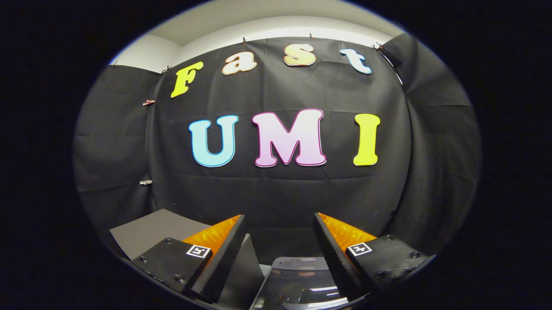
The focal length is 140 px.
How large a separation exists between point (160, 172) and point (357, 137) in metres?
1.063

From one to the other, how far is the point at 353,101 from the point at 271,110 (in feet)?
1.115

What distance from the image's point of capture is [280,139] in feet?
1.709

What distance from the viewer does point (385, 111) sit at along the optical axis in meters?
0.443

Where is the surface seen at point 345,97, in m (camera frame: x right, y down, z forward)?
(0.269, -0.293, 0.475)

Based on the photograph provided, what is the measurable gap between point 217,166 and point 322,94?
555mm

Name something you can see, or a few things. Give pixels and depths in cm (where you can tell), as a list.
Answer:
- black cloth wall (280, 193): 55.2 cm
- grey flat panel (150, 230)
- washing machine (297, 280)
- dark slanted panel (241, 275)

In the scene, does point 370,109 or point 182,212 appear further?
point 182,212

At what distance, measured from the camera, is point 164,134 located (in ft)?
1.957

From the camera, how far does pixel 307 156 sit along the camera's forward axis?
1.693 feet

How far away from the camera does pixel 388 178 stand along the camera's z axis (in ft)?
1.541

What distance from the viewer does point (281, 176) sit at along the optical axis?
54.2cm

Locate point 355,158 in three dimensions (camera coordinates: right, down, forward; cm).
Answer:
(29.4, -0.9, 49.4)

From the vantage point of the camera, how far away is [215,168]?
56.9 cm

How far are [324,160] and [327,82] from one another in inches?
14.87

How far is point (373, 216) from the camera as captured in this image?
1.611 feet

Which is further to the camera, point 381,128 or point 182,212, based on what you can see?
point 182,212
